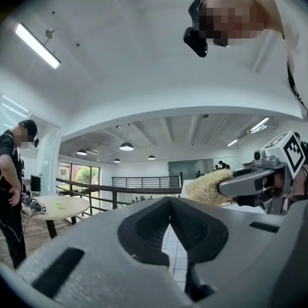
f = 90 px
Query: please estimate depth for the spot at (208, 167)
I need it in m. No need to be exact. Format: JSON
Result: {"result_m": 6.4}
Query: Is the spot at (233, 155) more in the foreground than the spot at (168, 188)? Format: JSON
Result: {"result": false}
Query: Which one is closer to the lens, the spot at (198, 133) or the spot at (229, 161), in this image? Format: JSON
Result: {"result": "spot at (198, 133)"}
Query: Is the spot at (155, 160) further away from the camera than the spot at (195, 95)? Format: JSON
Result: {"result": true}
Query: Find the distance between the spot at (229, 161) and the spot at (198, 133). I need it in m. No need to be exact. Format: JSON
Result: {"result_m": 4.0}
